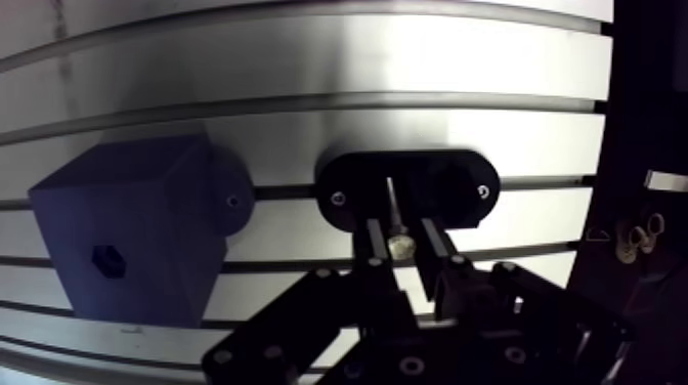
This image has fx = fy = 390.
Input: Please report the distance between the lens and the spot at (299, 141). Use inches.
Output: approximately 8.2 inches
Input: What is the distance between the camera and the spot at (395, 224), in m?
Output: approximately 0.178 meters
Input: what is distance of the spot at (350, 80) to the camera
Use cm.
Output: approximately 19.4 centimeters
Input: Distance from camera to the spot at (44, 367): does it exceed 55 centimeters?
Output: nope
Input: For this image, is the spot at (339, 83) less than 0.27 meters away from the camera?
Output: yep
